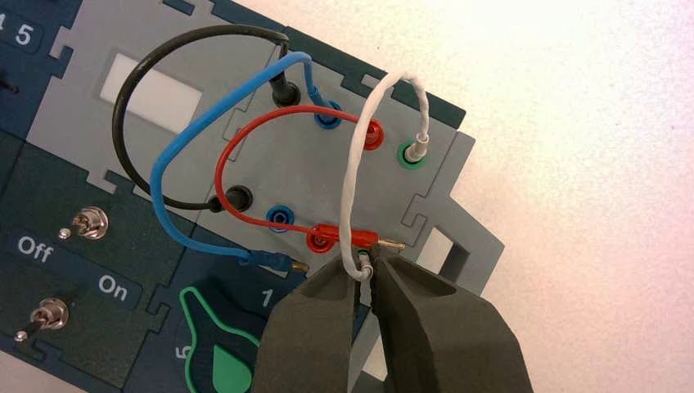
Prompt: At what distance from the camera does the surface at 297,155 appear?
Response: 17.5 centimetres

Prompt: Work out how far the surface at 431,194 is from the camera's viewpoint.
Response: 17.4 centimetres

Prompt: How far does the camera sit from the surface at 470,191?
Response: 26.0 centimetres

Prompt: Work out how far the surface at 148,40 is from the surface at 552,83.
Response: 26.5 centimetres

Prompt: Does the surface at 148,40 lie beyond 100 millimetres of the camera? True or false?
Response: true

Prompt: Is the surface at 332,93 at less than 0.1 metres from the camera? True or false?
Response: false

